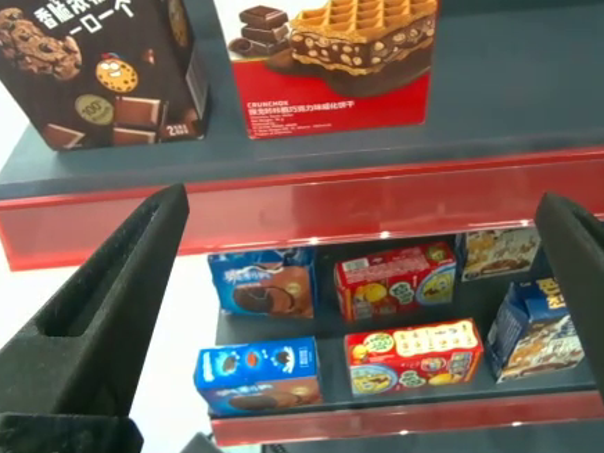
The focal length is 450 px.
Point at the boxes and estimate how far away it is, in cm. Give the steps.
Location: (326, 45)
Endpoints: (229, 56), (432, 56)
Size in pixels = 432 - 229 = 203 px
Real size ≈ 8.5 cm
Depth = focal length * real size / size in pixels = 450 * 8.5 / 203 = 18.8 cm
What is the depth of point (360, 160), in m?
0.207
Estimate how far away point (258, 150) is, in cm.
21.2
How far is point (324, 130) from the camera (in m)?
0.215
